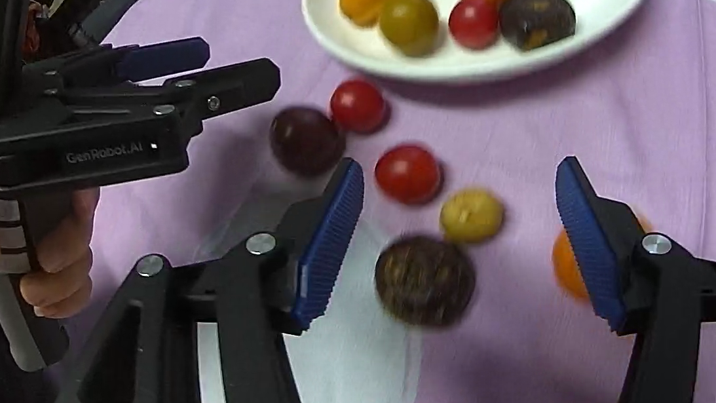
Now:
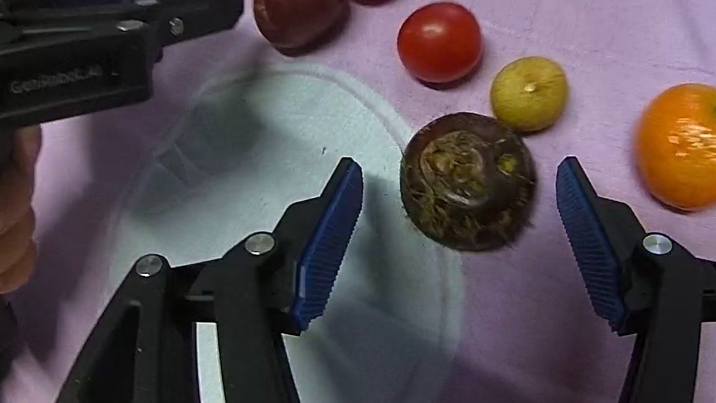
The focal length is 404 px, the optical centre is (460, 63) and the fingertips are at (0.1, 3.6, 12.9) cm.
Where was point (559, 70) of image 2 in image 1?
[492, 198]
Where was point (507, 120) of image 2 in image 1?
[451, 238]
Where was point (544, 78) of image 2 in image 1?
[476, 208]
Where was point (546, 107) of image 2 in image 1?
[477, 229]
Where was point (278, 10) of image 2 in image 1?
[287, 149]
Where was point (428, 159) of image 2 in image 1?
[389, 269]
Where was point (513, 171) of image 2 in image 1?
[447, 279]
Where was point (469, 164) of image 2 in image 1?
[415, 275]
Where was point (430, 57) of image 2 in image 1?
[398, 188]
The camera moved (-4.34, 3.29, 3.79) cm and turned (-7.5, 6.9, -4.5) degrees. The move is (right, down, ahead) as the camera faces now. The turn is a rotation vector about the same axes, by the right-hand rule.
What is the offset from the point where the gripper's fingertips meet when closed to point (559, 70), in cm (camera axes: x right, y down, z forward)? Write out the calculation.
Same point in image 1: (492, 198)
Lens distortion: small
Without the rotation = (492, 198) rotated by (7.5, -6.9, 4.5) degrees = (435, 141)
Parallax in x = 435 - 559 = -124 px
Pixels from centre = 435 - 460 = -25 px
Depth = (focal length * move right - pixels from centre * move ahead) / parallax = (404 * (-4.34) - (-25) * 3.79) / (-124) = (-1753.36 - (-94.75)) / (-124) = -1658.61 / (-124) = 13.4 cm
Right of the camera = (x - centre x) * depth / focal length = (559 - 460) * 13.4 / 404 = 3.3 cm
Down from the camera = (y - centre y) * depth / focal length = (70 - 63) * 13.4 / 404 = 0.2 cm
Offset = (right, down, depth) - fingertips = (3.3, 0.2, 13.4) - (0.1, 3.6, 12.9) = (3.2, -3.4, 0.5) cm
Would the fingertips close on that exact spot? no
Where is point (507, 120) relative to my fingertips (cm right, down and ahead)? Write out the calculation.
Same point in image 1: (451, 238)
Lens distortion: small
Without the rotation = (451, 238) rotated by (7.5, -6.9, 4.5) degrees = (392, 177)
Parallax in x = 392 - 507 = -115 px
Pixels from centre = 392 - 460 = -68 px
Depth = (focal length * move right - pixels from centre * move ahead) / parallax = (404 * (-4.34) - (-68) * 3.79) / (-115) = (-1753.36 - (-257.72)) / (-115) = -1495.64 / (-115) = 13.0 cm
Right of the camera = (x - centre x) * depth / focal length = (507 - 460) * 13.0 / 404 = 1.5 cm
Down from the camera = (y - centre y) * depth / focal length = (120 - 63) * 13.0 / 404 = 1.8 cm
Offset = (right, down, depth) - fingertips = (1.5, 1.8, 13.0) - (0.1, 3.6, 12.9) = (1.4, -1.8, 0.1) cm
Would the fingertips close on that exact spot? maybe
